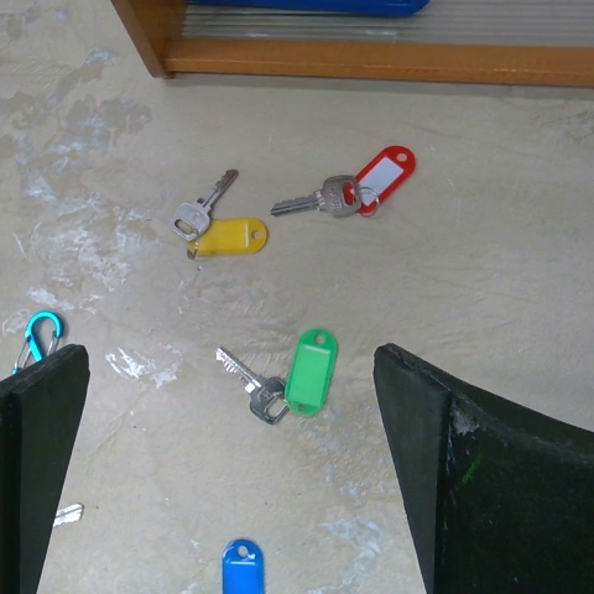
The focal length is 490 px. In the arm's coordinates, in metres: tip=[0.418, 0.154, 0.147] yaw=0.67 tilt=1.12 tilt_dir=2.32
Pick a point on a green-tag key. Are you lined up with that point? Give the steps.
Green-tag key: pixel (293, 375)
Where the gripper would land if lowered straight down: (273, 381)
Offset right in the picture ≈ 0.012 m
Offset up in the picture ≈ 0.003 m
Picture right, in the arm's axes = (cos(yaw), sin(yaw)) = (cos(0.67), sin(0.67)) = (0.784, 0.621)
Picture up, in the arm's axes = (-sin(yaw), cos(yaw)) = (-0.621, 0.784)
Move = offset right · picture right + offset up · picture up = 0.012 · (0.784, 0.621) + 0.003 · (-0.621, 0.784) = (0.008, 0.010) m
Target = tip + move = (0.418, 0.154) + (0.008, 0.010) = (0.426, 0.164) m
Distance to move = √(0.008² + 0.010²) = 0.013 m
Lined up (within 0.02 m)? 0.013 < 0.02, so yes
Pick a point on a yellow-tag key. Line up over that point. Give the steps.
Yellow-tag key: pixel (223, 232)
Where the gripper would land if lowered straight down: (273, 381)
Offset right in the picture ≈ -0.027 m
Offset up in the picture ≈ 0.089 m
Picture right, in the arm's axes = (cos(yaw), sin(yaw)) = (cos(0.67), sin(0.67)) = (0.784, 0.621)
Picture up, in the arm's axes = (-sin(yaw), cos(yaw)) = (-0.621, 0.784)
Move = offset right · picture right + offset up · picture up = -0.027 · (0.784, 0.621) + 0.089 · (-0.621, 0.784) = (-0.076, 0.053) m
Target = tip + move = (0.418, 0.154) + (-0.076, 0.053) = (0.342, 0.207) m
Distance to move = √((-0.076)² + 0.053²) = 0.093 m
Lined up before moving (within 0.02 m)? 0.093 ≥ 0.02, so no
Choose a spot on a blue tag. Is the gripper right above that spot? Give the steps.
Blue tag: pixel (243, 567)
Where the gripper would land if lowered straight down: (273, 381)
Offset right in the picture ≈ -0.019 m
Offset up in the picture ≈ -0.098 m
Picture right, in the arm's axes = (cos(yaw), sin(yaw)) = (cos(0.67), sin(0.67)) = (0.784, 0.621)
Picture up, in the arm's axes = (-sin(yaw), cos(yaw)) = (-0.621, 0.784)
Move = offset right · picture right + offset up · picture up = -0.019 · (0.784, 0.621) + (-0.098) · (-0.621, 0.784) = (0.046, -0.089) m
Target = tip + move = (0.418, 0.154) + (0.046, -0.089) = (0.464, 0.065) m
Distance to move = √(0.046² + (-0.089)²) = 0.100 m
Lined up (within 0.02 m)? 0.100 ≥ 0.02, so no
